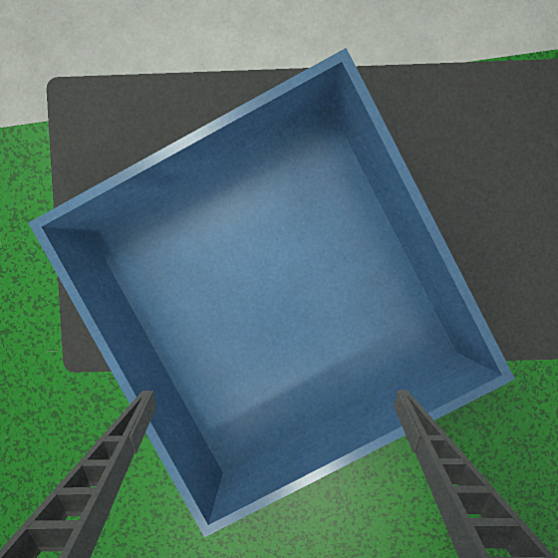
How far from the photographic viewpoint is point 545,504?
307 mm

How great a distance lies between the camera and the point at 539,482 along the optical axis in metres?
0.307

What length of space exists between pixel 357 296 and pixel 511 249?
15.3 centimetres

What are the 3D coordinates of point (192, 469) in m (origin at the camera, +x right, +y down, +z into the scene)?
(-0.072, 0.159, 0.261)

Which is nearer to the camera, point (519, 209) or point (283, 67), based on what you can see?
point (519, 209)

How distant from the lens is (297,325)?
0.979 ft

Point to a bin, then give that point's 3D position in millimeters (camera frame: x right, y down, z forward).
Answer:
(273, 293), at (-5, 14, 297)

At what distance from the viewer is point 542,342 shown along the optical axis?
0.985ft

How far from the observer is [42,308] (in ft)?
0.994

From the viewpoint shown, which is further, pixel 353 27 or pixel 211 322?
pixel 353 27

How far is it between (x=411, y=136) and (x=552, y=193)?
5.65 inches

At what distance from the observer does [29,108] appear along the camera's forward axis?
0.903m

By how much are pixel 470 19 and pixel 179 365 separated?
1.184 meters

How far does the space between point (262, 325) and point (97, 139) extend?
23.5 centimetres

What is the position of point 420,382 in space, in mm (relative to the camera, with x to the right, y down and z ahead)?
(127, 93, 282)

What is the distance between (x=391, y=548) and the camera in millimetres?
311

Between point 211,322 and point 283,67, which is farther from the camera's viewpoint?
point 283,67

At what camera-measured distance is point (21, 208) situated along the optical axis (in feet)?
0.981
